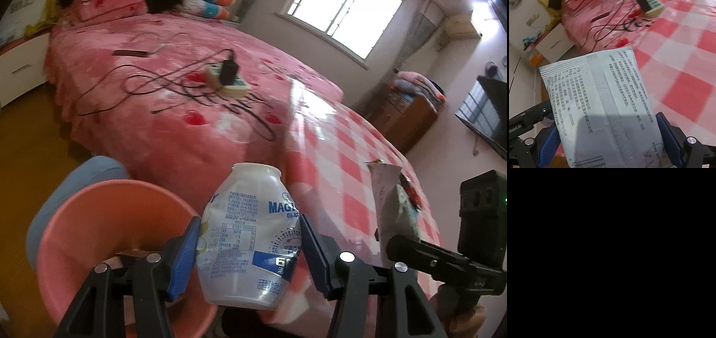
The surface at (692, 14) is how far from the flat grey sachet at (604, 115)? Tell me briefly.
Somewhere around 28.7 cm.
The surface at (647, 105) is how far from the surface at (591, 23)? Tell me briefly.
Somewhere around 79.5 cm.
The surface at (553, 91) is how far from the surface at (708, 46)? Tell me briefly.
Somewhere around 22.3 cm.
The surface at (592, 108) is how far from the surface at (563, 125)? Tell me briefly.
Somewhere around 2.6 cm.
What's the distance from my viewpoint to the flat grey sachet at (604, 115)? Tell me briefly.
9.4 cm or so.
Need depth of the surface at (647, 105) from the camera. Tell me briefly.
It's about 9.8 cm away.
